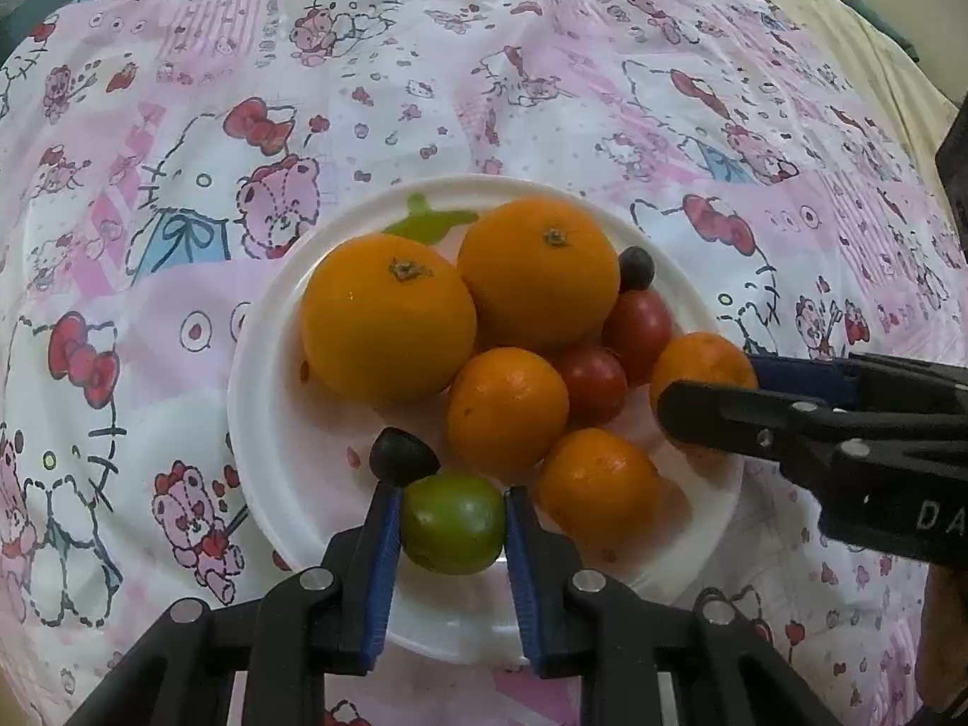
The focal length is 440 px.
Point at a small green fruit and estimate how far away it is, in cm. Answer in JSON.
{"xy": [453, 522], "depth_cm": 10.7}
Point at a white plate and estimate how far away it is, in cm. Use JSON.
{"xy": [264, 429], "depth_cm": 13.6}
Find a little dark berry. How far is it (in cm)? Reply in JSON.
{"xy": [402, 459], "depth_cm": 14.1}
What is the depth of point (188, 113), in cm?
20.4
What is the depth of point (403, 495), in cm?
11.7
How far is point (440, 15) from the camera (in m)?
0.250
